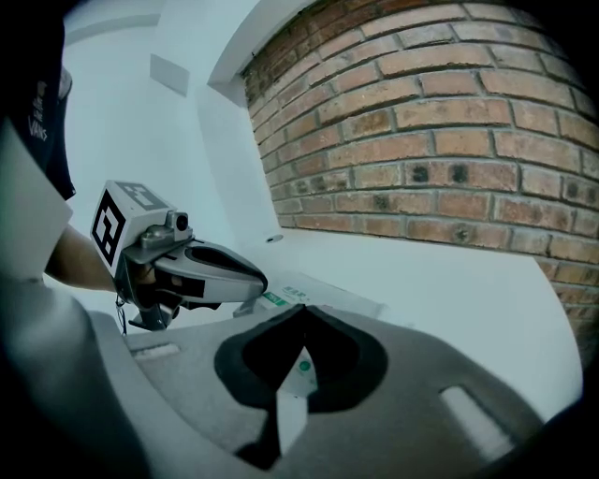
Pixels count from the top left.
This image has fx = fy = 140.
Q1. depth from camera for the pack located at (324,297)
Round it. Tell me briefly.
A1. The pack located at (324,297) sits about 5 inches away.

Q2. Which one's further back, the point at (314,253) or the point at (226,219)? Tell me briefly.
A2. The point at (226,219) is the more distant one.

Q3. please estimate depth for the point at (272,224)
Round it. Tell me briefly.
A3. 24 inches.

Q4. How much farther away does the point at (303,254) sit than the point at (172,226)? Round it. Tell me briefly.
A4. 9 inches behind.

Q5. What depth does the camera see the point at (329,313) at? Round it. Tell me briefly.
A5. Somewhere near 4 inches.

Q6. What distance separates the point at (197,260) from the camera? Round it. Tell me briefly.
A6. Depth: 5 inches.

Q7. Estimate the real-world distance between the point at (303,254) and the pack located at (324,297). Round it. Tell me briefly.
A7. Around 10 inches.

